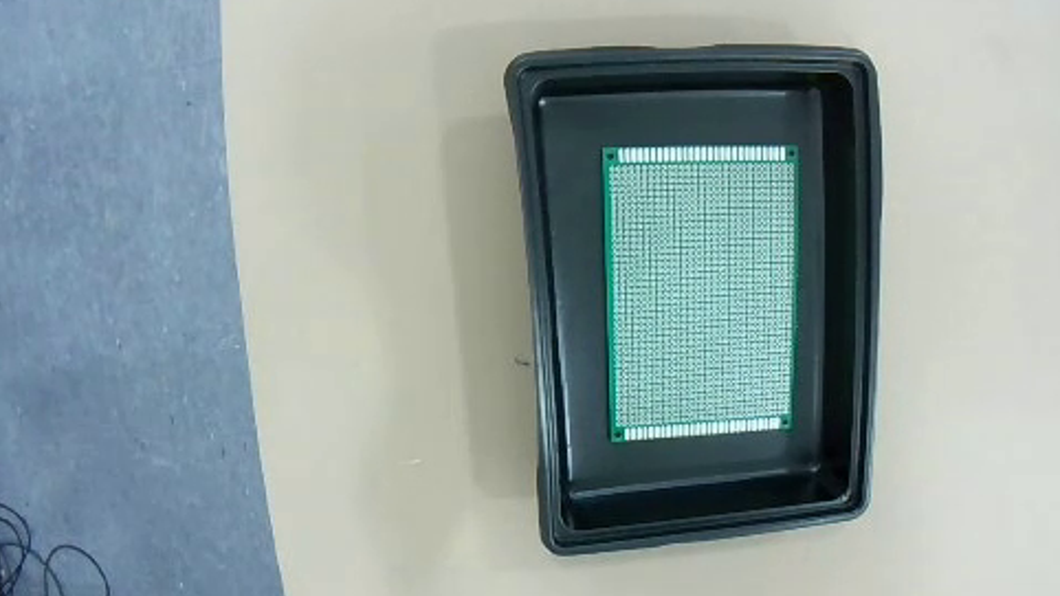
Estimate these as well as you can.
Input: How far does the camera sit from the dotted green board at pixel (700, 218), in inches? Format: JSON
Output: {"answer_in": 11.9}
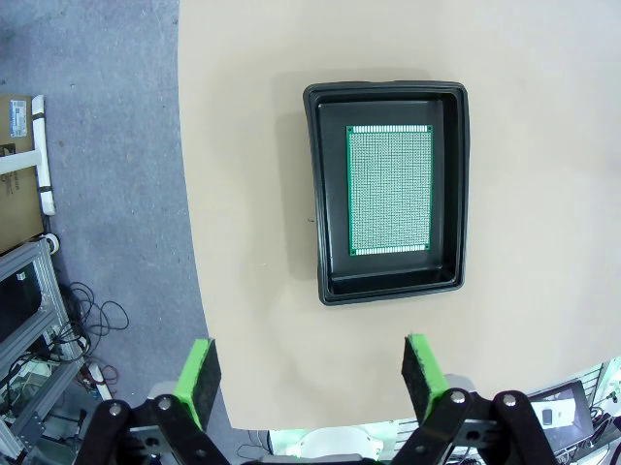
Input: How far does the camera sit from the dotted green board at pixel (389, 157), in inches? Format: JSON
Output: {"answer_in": 11.9}
